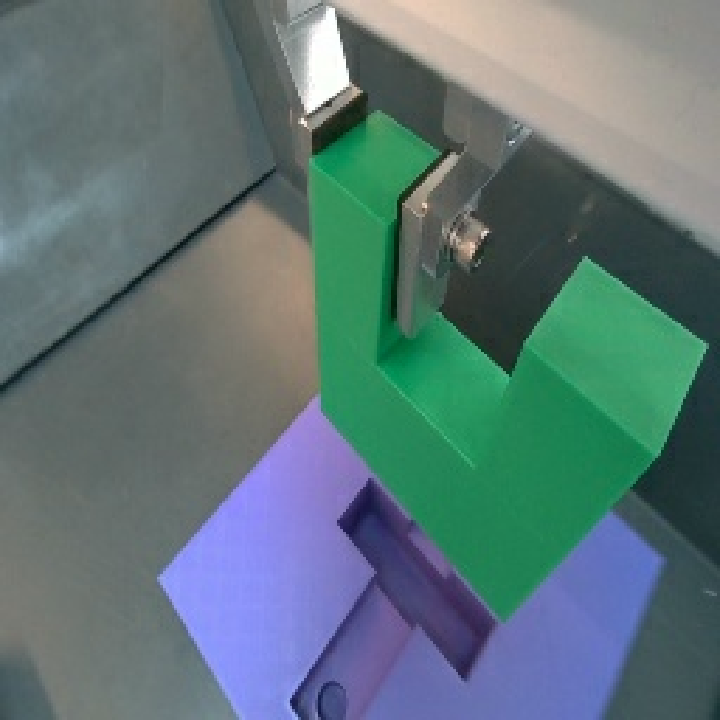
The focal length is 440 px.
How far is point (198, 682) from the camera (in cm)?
29.7
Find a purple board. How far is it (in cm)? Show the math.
Position in the image: (307, 577)
Opposite edges: (200, 530), (611, 685)
Apparent size = √((611 − 200)² + (685 − 530)²) = 439 px
Actual size ≈ 25.8 cm
Depth = focal length × actual size / apparent size = 440 × 25.8 / 439 = 25.9 cm
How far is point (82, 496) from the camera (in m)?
0.352
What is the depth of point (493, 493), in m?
0.132
